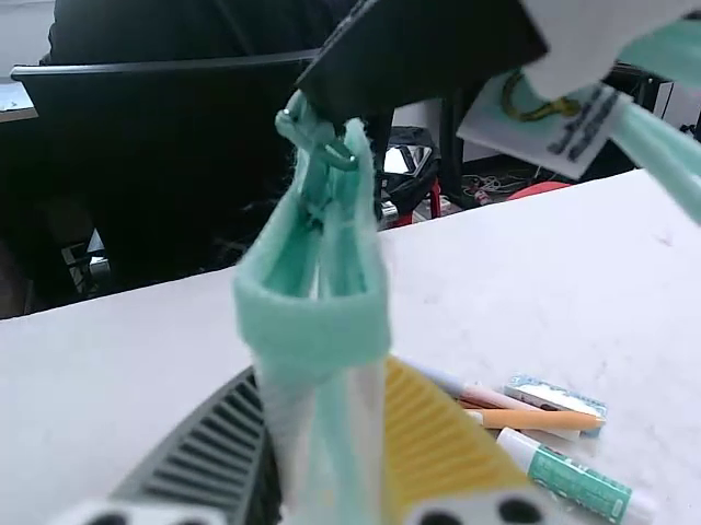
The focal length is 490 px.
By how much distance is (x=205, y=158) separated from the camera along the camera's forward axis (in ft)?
2.06

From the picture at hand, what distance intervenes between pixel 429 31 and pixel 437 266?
1.299 feet

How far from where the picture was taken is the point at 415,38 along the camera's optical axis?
9.7 cm

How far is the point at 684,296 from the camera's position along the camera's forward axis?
1.375ft

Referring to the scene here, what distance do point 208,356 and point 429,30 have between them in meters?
0.34

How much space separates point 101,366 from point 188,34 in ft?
1.43

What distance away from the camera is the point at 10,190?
127.2 centimetres

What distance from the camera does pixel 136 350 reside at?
1.307 feet

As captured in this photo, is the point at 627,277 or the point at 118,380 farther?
the point at 627,277

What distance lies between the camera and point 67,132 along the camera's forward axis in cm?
53.9

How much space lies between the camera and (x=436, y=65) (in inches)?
3.86

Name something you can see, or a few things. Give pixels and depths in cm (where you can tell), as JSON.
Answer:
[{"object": "mint-capped tube", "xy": [569, 478], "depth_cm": 26.3}, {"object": "white tag", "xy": [548, 115]}, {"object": "small pale-blue block", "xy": [553, 392], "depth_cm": 31.9}, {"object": "pouch", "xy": [318, 294]}]

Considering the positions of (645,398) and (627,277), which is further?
(627,277)

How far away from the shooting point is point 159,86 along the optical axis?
0.53 meters

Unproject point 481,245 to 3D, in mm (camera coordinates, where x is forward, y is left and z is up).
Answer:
(513, -134, 17)

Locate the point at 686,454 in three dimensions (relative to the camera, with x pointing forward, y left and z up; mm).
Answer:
(287, -194, -112)

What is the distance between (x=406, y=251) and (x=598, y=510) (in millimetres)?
302

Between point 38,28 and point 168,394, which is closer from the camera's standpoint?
point 168,394
